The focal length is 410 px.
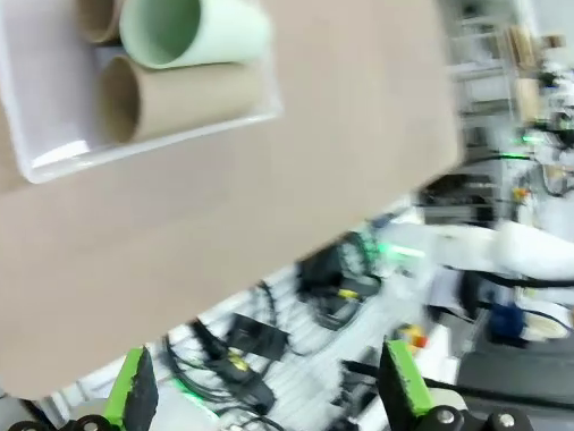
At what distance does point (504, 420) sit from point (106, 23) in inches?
17.30

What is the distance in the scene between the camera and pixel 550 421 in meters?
2.558

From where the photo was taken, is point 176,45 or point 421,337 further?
point 421,337

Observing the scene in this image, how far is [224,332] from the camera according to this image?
66.9 centimetres

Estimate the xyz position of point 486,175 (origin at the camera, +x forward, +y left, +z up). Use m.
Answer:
(2.542, -1.342, 0.277)

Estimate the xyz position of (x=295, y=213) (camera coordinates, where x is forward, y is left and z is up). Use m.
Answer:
(0.596, -0.013, 0.003)

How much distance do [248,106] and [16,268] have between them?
295 millimetres

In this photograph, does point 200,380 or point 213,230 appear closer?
point 213,230

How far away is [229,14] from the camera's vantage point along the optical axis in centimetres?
31.1

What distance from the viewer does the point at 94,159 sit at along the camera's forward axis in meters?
0.307

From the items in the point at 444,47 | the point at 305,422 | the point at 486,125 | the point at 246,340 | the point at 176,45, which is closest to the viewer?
the point at 176,45

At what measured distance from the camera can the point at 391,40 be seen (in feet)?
2.620

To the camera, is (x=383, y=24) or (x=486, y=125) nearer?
(x=383, y=24)

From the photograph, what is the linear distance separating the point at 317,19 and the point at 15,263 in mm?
562

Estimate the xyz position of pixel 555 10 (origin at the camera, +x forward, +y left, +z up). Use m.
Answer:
(3.323, -2.895, 2.186)

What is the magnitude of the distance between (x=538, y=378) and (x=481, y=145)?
2.203 metres

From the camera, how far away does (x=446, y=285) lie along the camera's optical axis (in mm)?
2381

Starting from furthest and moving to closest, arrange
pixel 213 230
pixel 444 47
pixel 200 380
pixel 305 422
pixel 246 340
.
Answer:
pixel 444 47, pixel 305 422, pixel 246 340, pixel 200 380, pixel 213 230

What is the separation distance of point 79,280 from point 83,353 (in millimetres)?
77

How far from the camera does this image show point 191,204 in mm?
467

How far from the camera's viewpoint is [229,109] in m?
0.414

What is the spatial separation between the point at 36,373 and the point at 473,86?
4006 mm

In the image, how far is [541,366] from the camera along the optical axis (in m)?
3.067
